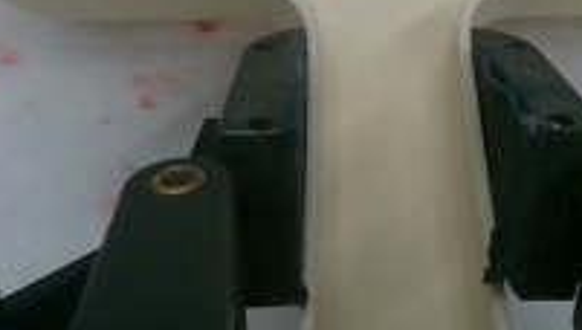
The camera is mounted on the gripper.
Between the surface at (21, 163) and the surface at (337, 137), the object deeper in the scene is the surface at (21, 163).
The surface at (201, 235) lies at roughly 2.4 inches from the camera.
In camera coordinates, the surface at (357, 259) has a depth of 3.9 inches.
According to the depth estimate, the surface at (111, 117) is 5.6 inches from the camera.
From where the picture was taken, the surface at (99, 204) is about 5.5 inches away.
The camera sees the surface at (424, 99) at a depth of 4.1 inches.
